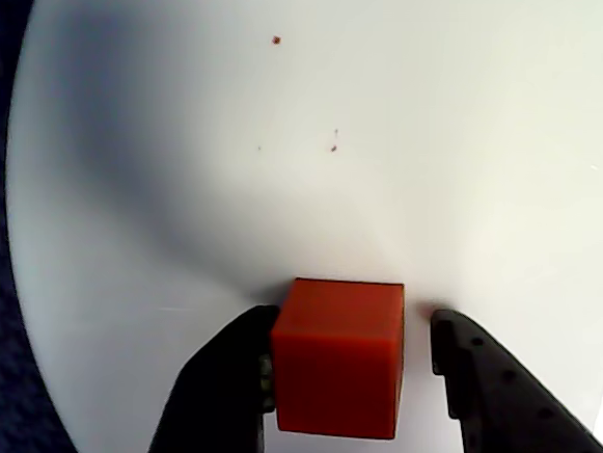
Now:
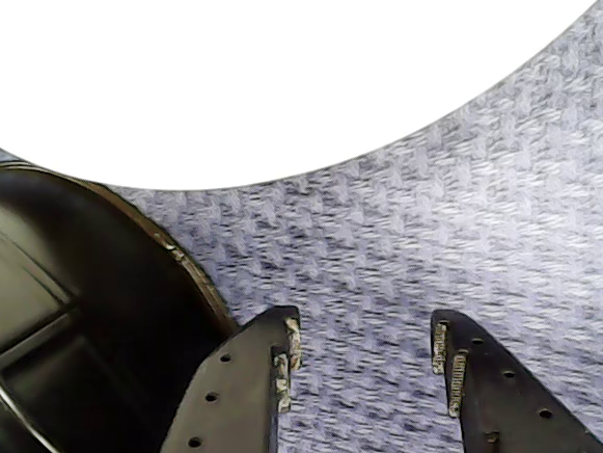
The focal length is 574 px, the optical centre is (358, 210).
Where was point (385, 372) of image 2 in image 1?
out of view
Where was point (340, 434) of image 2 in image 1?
out of view
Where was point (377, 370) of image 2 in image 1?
out of view
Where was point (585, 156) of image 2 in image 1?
out of view
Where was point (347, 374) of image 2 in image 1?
out of view
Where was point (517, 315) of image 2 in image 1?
out of view
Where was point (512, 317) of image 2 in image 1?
out of view
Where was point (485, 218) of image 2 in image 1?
out of view
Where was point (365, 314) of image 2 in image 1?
out of view
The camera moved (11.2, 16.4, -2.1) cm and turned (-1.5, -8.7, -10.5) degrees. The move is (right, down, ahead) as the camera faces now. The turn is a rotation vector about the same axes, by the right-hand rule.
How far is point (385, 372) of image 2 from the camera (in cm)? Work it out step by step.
In image 1: out of view, so can't triangulate
Estimated depth ≈ 16.4 cm
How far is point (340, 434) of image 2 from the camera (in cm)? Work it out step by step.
In image 1: out of view, so can't triangulate
Estimated depth ≈ 17.8 cm
